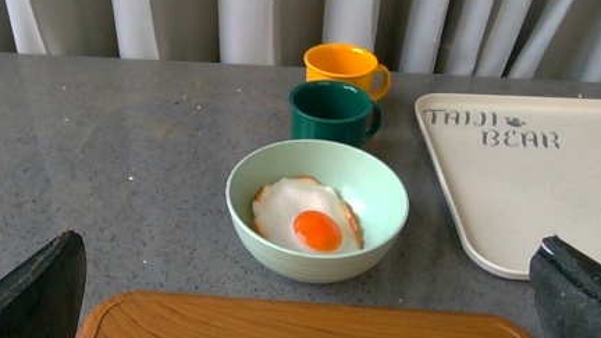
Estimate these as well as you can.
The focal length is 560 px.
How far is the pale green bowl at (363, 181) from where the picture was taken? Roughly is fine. about 44 centimeters
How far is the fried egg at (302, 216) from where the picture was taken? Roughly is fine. about 42 centimeters
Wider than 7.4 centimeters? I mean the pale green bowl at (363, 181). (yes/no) yes
